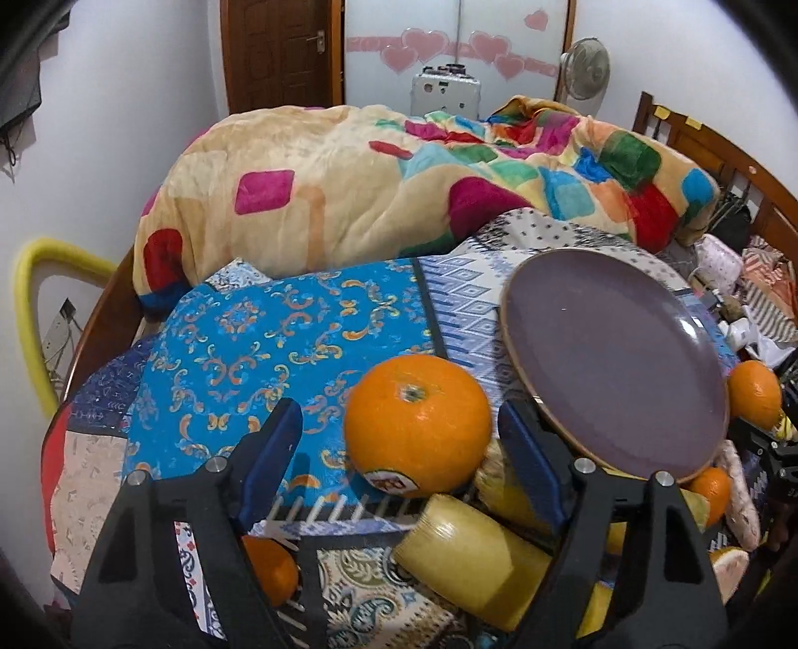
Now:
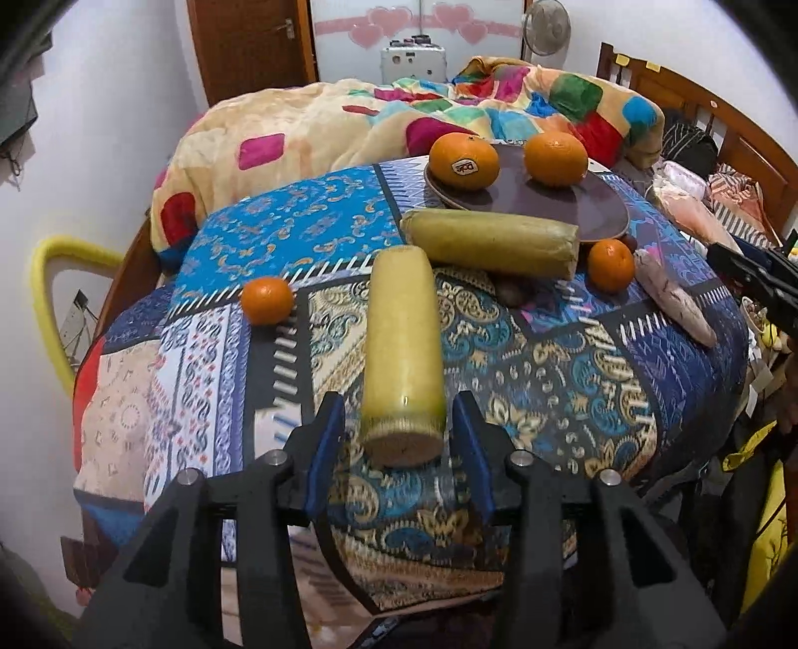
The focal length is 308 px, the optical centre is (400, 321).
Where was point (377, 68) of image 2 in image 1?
[407, 94]
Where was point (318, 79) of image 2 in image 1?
[343, 100]
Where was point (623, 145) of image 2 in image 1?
[678, 224]
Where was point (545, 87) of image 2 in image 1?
[596, 143]
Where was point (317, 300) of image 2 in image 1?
[331, 567]
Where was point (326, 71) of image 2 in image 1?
[353, 92]
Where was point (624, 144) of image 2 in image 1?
[679, 224]
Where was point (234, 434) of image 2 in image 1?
out of view
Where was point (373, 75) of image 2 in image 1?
[402, 102]
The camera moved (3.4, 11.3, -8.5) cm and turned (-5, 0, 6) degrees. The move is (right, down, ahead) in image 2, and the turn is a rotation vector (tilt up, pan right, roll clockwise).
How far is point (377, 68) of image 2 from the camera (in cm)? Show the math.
In image 1: (407, 94)
Lens distortion: too large to triangulate
Depth ≈ 148.1 cm
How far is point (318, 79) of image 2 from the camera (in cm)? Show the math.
In image 1: (343, 100)
Lens distortion: too large to triangulate
Depth ≈ 146.8 cm
